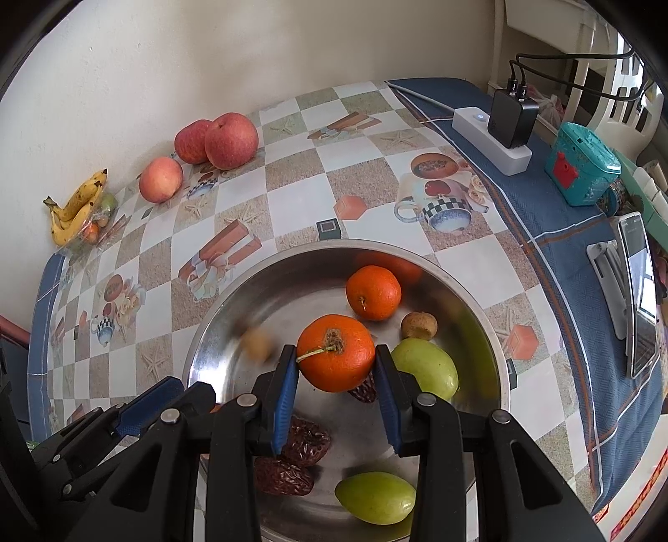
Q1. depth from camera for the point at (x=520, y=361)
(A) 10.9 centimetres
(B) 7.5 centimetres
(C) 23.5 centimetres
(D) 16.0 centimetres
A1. (D) 16.0 centimetres

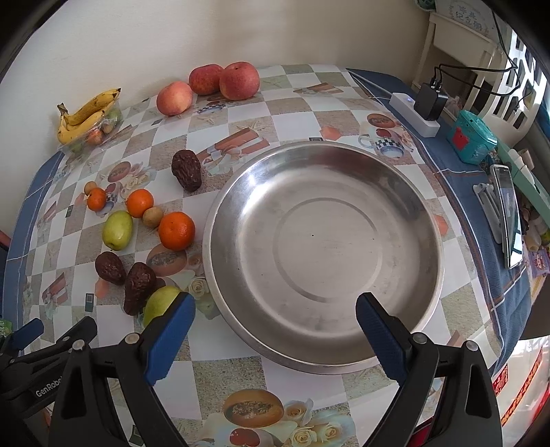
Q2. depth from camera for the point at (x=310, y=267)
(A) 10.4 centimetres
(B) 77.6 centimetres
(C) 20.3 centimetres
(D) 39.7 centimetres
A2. (C) 20.3 centimetres

